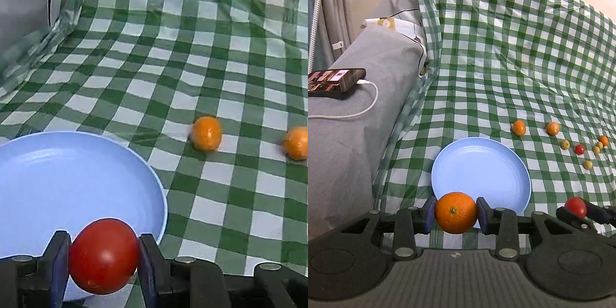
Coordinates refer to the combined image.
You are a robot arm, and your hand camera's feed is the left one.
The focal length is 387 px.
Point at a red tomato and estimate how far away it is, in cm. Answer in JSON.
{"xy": [103, 256], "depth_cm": 12.9}
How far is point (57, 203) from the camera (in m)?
0.369
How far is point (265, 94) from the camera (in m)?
0.503
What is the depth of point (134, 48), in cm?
59.9
